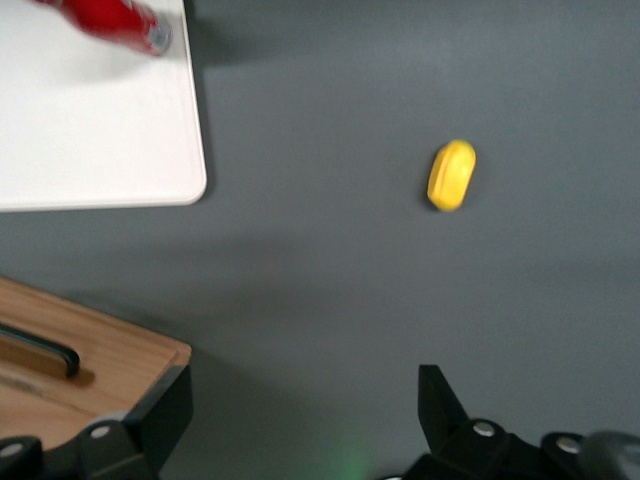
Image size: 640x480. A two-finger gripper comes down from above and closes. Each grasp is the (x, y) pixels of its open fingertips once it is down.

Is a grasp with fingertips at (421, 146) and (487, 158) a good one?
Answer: Yes

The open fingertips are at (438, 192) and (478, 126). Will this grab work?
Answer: No

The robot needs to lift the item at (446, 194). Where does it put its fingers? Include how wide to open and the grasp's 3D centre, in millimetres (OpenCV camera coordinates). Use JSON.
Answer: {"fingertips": [[413, 165], [480, 182]], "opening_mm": 85, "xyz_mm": [149, -80, 468]}

